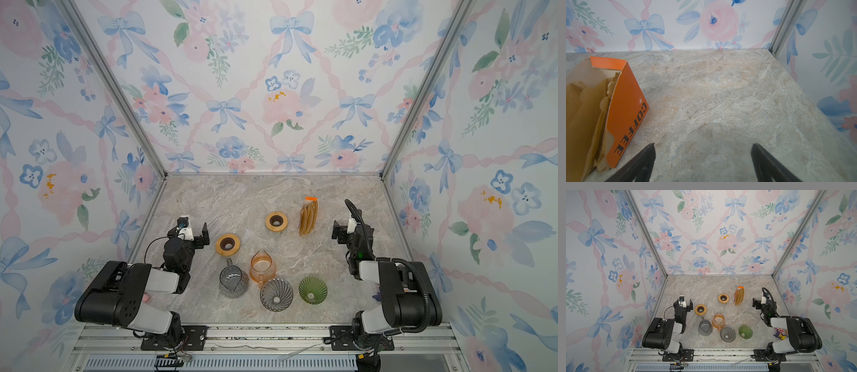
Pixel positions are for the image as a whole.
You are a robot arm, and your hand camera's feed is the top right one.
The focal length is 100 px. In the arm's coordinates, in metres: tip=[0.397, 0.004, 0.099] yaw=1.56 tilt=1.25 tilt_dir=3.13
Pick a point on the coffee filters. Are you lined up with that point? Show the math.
Coffee filters: at (585, 110)
Where the gripper would land, going straight down: (703, 169)
Error right in the picture ~ -0.146 m
Error up in the picture ~ 0.043 m
Picture right, in the arm's axes = (cos(yaw), sin(yaw)) = (cos(1.56), sin(1.56)) = (0.011, 1.000)
Picture up, in the arm's axes = (-sin(yaw), cos(yaw)) = (-1.000, 0.011)
Move = error right * picture right + error up * picture up = -0.146 * (0.011, 1.000) + 0.043 * (-1.000, 0.011) = (-0.045, -0.146) m
New position = tip + move = (0.397, 0.004) + (-0.045, -0.146) = (0.352, -0.142) m
Distance to move = sqrt((-0.045)**2 + (-0.146)**2) = 0.153 m
Lined up (within 0.02 m)? 0.153 >= 0.02, so no
